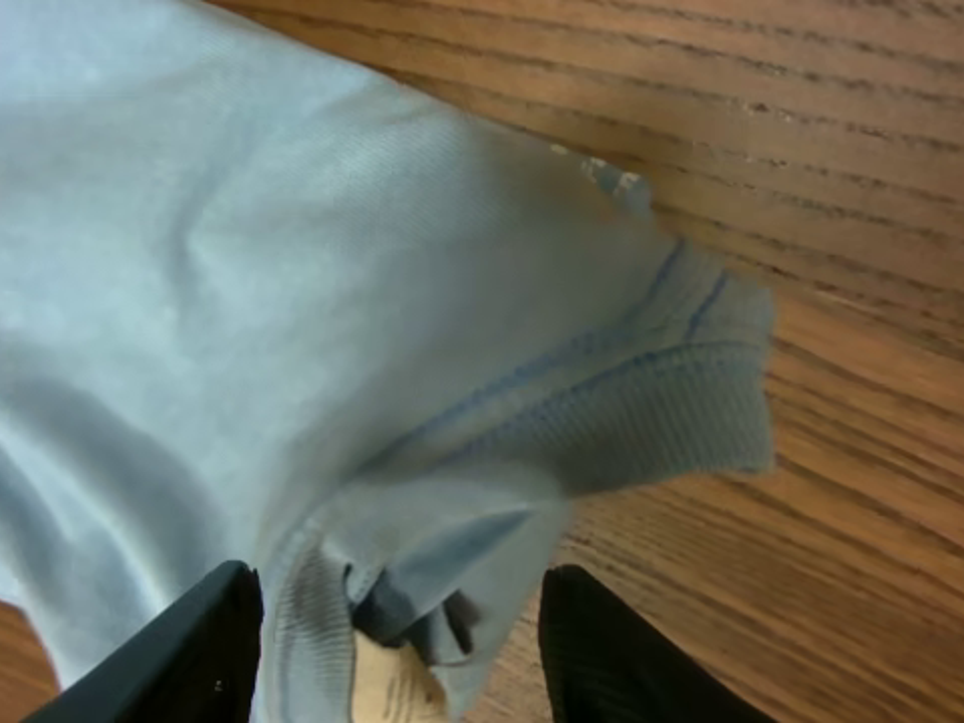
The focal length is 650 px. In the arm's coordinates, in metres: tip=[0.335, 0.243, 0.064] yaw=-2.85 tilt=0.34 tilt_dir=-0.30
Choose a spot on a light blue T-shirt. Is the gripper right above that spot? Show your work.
Light blue T-shirt: pixel (217, 312)
Where the gripper would land: (468, 460)
Error right in the picture ≈ -0.065 m
Error up in the picture ≈ 0.029 m
Picture right, in the arm's axes = (cos(yaw), sin(yaw)) = (cos(-2.85), sin(-2.85)) = (-0.958, -0.287)
Picture up, in the arm's axes = (-sin(yaw), cos(yaw)) = (0.287, -0.958)
Move = error right * picture right + error up * picture up = -0.065 * (-0.958, -0.287) + 0.029 * (0.287, -0.958) = (0.071, -0.009) m
Target = tip + move = (0.335, 0.243) + (0.071, -0.009) = (0.406, 0.234) m
Length of the move = sqrt(0.071^2 + (-0.009)^2) = 0.072 m
Lined up (within 0.02 m)? 0.072 >= 0.02, so no
